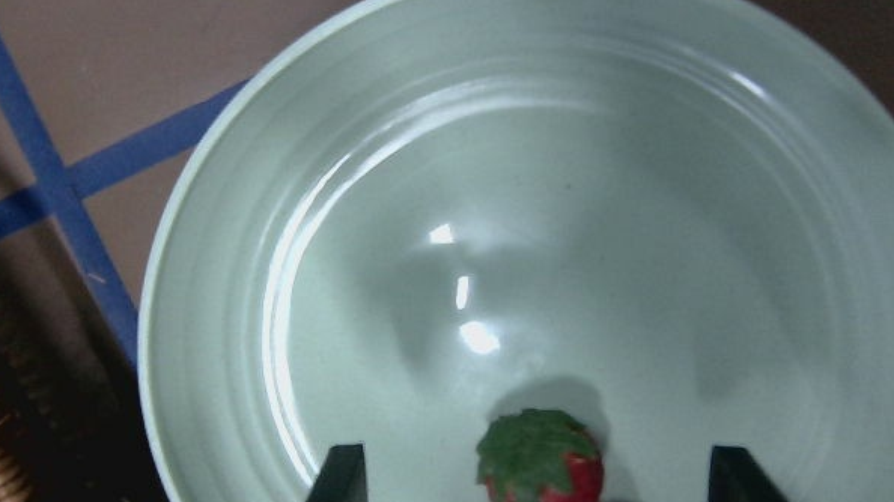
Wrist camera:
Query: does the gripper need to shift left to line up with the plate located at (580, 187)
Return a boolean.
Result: False
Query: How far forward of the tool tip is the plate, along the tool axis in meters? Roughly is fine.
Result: 0.03
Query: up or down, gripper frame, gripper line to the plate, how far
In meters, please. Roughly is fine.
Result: up 0.07
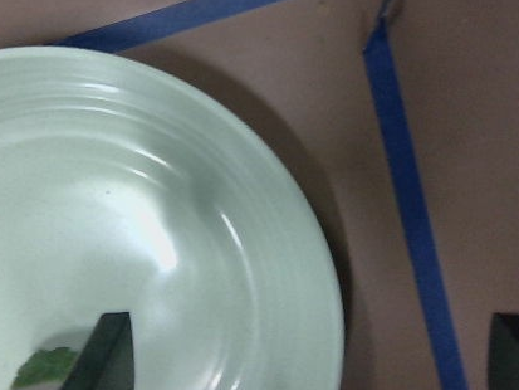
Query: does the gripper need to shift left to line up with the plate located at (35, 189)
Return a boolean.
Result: True
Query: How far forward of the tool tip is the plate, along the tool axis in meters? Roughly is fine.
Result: 0.06
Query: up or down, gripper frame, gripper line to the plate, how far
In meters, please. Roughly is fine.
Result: up 0.03
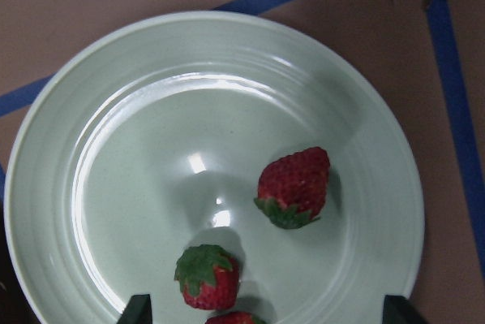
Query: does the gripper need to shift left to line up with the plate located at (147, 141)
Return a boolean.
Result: True
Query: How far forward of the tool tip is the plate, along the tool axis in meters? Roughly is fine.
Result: 0.04
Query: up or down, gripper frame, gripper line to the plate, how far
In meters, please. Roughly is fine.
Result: up 0.07
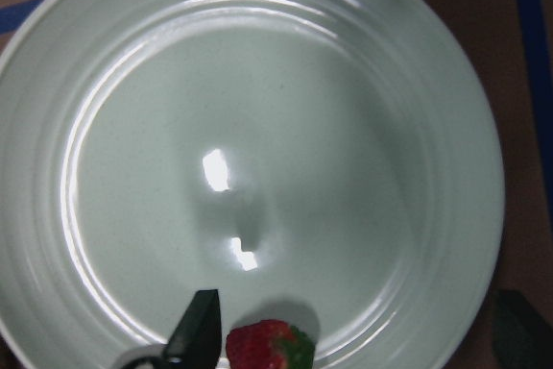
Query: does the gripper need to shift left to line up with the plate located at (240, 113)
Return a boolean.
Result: True
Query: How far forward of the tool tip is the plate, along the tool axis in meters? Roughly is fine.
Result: 0.03
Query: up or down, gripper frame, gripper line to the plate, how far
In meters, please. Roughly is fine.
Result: up 0.07
